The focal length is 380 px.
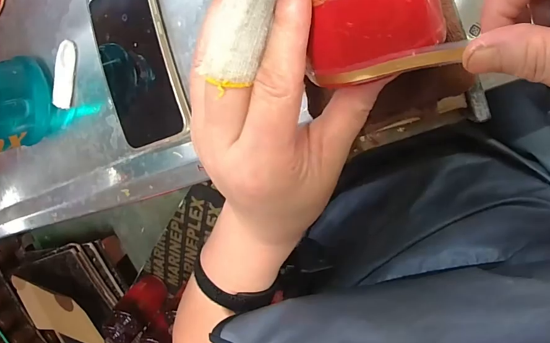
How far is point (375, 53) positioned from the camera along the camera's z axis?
0.148 m

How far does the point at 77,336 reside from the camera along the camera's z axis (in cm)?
114.9

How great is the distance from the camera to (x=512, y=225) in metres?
0.254

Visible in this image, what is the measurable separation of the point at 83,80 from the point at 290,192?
0.891ft

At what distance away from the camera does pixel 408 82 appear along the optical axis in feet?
0.666

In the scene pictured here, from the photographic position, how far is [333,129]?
182mm

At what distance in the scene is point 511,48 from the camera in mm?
111

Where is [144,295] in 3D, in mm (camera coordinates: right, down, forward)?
(-317, 299, 839)

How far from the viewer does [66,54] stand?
0.328 metres

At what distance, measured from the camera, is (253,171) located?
15.9cm

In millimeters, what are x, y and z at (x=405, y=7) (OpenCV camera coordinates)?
(51, -66, 136)

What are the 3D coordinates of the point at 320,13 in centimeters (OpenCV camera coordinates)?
(1.7, -6.3, 14.3)

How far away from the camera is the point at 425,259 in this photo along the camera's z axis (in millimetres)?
280
